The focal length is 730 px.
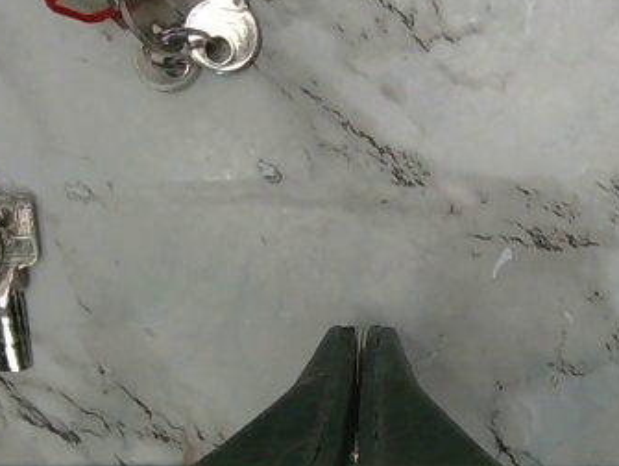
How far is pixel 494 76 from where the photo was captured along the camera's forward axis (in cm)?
13.9

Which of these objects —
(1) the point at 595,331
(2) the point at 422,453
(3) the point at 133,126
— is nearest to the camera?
(2) the point at 422,453

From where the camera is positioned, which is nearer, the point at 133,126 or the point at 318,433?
the point at 318,433

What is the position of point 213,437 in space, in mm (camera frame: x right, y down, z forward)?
(-21, 46, 166)

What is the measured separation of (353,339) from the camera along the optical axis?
5.34 inches

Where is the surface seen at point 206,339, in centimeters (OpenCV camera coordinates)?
(-2.2, 2.3, 16.3)

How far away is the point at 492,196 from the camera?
0.467 ft

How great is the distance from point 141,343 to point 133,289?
0.012 m

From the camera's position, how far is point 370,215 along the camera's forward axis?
150 mm

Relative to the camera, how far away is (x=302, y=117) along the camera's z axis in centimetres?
15.1

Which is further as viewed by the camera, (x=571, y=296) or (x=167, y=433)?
(x=167, y=433)

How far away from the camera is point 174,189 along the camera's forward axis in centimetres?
16.0

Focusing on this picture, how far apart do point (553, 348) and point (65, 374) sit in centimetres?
11.0

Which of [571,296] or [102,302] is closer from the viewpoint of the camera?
[571,296]

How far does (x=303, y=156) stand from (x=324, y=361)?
47 millimetres

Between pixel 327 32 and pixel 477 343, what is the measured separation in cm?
7.0

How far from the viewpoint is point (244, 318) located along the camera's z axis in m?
0.160

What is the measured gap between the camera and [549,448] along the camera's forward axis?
14.5 centimetres

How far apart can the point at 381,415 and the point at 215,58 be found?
0.287 feet

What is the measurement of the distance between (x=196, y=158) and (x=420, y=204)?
4.9 centimetres

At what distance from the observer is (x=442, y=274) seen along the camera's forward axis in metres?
0.147

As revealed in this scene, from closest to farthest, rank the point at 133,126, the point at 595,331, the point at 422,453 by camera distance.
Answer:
the point at 422,453 → the point at 595,331 → the point at 133,126

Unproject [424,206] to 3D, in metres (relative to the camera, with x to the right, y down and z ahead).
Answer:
(0.023, -0.005, 0.146)
